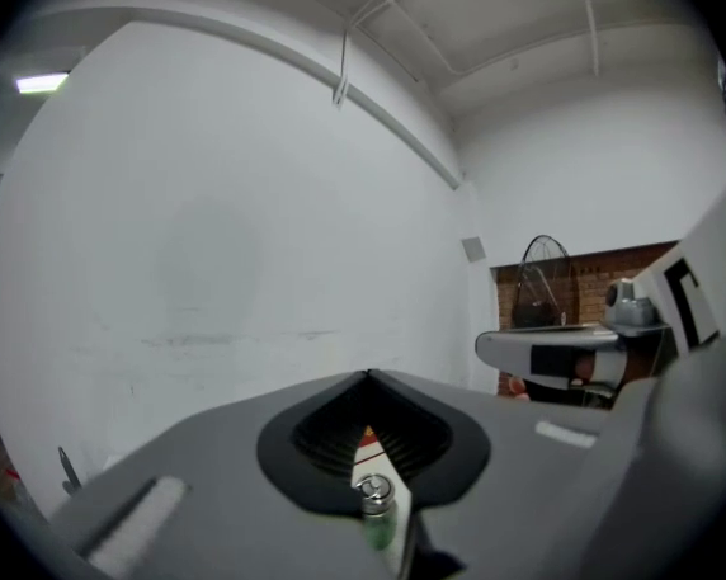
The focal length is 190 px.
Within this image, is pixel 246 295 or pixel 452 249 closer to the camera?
pixel 246 295

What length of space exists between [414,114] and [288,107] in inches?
40.18

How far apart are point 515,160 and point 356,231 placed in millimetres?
1744

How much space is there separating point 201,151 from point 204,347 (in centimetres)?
48.2

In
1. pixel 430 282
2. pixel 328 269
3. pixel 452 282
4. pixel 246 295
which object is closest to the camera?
pixel 246 295

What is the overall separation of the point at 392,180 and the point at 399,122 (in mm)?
422

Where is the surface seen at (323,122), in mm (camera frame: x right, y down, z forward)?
(-154, -652, 584)

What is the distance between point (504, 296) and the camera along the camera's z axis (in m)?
1.444

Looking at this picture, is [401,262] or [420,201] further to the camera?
[420,201]

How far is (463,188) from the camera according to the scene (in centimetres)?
146.8

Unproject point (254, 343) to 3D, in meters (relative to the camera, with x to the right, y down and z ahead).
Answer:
(-0.263, 0.132, 0.421)

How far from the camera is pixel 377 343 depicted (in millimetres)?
703

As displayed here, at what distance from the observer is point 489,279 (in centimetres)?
141.6

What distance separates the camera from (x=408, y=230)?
2.946ft

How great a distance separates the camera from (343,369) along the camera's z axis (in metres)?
0.592

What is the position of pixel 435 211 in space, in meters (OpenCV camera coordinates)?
(0.483, -0.515, 1.157)

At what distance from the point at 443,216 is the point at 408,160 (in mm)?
462

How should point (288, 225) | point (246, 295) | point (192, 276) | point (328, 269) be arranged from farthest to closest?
point (328, 269), point (288, 225), point (246, 295), point (192, 276)

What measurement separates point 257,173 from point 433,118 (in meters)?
1.741

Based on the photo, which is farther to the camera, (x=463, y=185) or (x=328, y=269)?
(x=463, y=185)

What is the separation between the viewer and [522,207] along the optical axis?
48.06 inches

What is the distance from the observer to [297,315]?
0.504 meters

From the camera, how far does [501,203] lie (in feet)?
4.392
